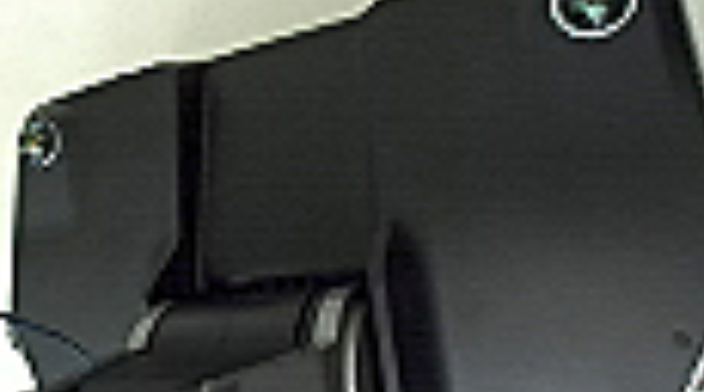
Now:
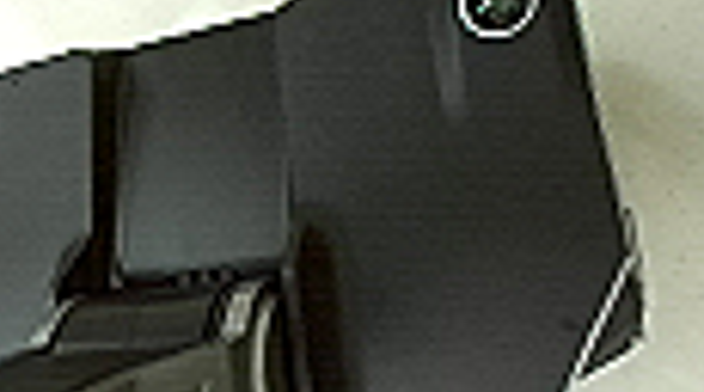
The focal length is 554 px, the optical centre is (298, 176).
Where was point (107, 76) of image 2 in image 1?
[192, 87]
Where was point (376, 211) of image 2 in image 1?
[466, 218]
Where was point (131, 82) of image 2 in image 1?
[216, 92]
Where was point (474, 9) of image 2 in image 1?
[567, 8]
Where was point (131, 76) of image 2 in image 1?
[216, 86]
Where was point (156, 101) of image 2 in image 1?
[238, 110]
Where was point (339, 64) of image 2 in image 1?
[424, 69]
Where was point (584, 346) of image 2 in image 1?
[699, 362]
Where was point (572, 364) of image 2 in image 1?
[685, 381]
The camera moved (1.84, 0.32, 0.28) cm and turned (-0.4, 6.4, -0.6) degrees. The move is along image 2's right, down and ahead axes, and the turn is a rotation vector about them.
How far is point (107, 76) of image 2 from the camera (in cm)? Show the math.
Same point in image 1: (192, 87)
Lens distortion: small
Corrected for the turn = (192, 87) rotated by (0.4, -6.4, 0.6) degrees = (127, 79)
Disparity in x = 127 - 107 = 20 px
Pixels from centre = 127 - 298 = -171 px
Depth = (focal length · move right - pixels from centre · move ahead) / disparity = (554 · 1.84 - (-171) · 0.28) / 20 = (1019.36 - (-47.88)) / 20 = 1067.24 / 20 = 53.4 cm
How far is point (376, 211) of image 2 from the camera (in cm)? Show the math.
Same point in image 1: (466, 218)
Lens distortion: small
Corrected for the turn = (466, 218) rotated by (0.4, -6.4, 0.6) degrees = (400, 214)
Disparity in x = 400 - 376 = 24 px
Pixels from centre = 400 - 298 = 102 px
Depth = (focal length · move right - pixels from centre · move ahead) / disparity = (554 · 1.84 - 102 · 0.28) / 24 = (1019.36 - 28.56) / 24 = 990.8 / 24 = 41.3 cm
